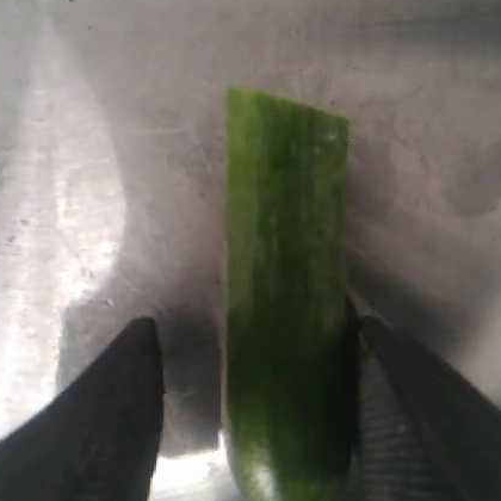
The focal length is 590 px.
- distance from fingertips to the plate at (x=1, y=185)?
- ~0.065 meters.
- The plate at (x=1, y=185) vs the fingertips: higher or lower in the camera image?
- Higher.
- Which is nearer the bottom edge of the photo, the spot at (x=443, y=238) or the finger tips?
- The finger tips.
